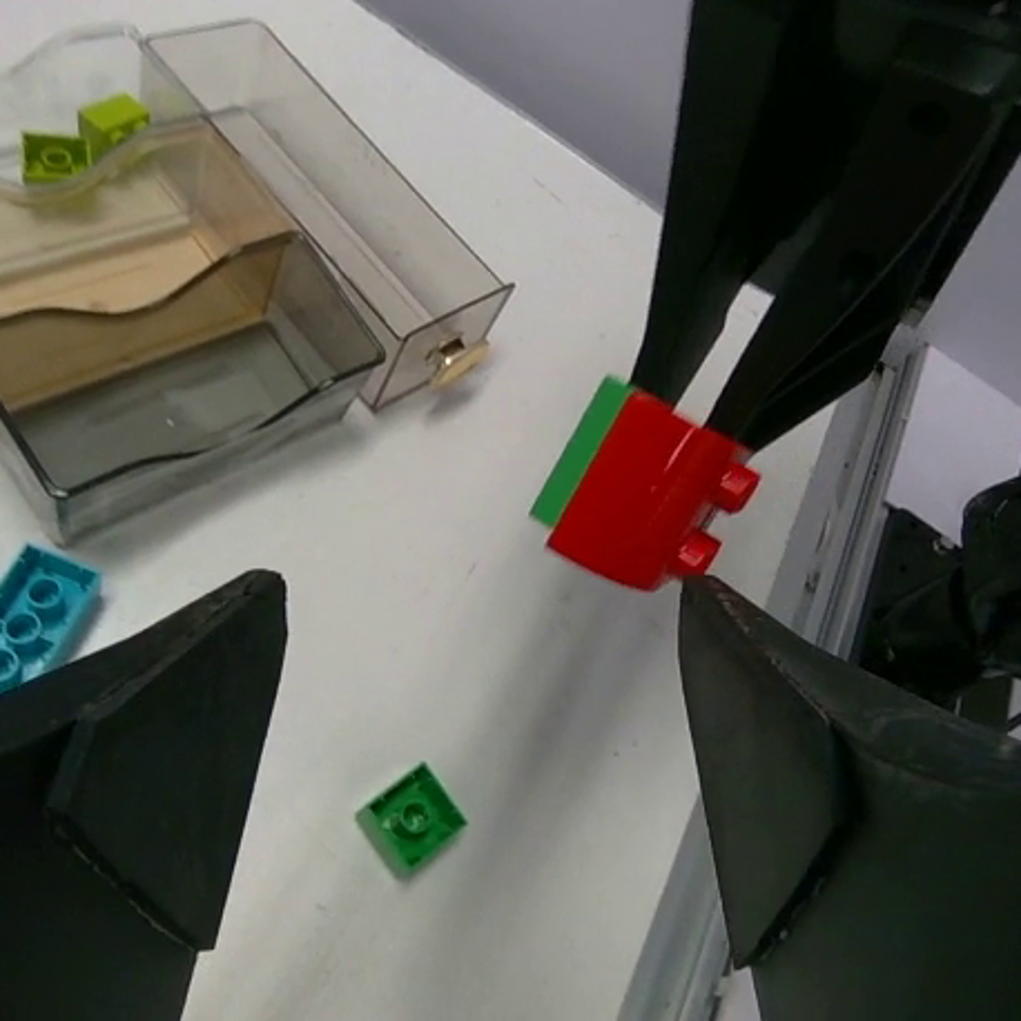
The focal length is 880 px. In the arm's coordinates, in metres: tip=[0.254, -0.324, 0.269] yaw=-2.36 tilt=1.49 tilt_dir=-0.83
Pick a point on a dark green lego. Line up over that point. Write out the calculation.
Dark green lego: at (409, 821)
Spot straight below the gripper: (261, 869)
Offset right in the picture ≈ 0.056 m
Offset up in the picture ≈ 0.021 m
Picture right, in the arm's axes = (cos(yaw), sin(yaw)) = (cos(-2.36), sin(-2.36)) = (-0.710, -0.704)
Picture up, in the arm's axes = (-sin(yaw), cos(yaw)) = (0.704, -0.710)
Move = offset right * picture right + offset up * picture up = 0.056 * (-0.710, -0.704) + 0.021 * (0.704, -0.710) = (-0.025, -0.054) m
New position = tip + move = (0.254, -0.324) + (-0.025, -0.054) = (0.229, -0.378) m
Distance to move = sqrt((-0.025)^2 + (-0.054)^2) = 0.060 m
Lined up before the move (within 0.02 m)? 0.060 >= 0.02, so no
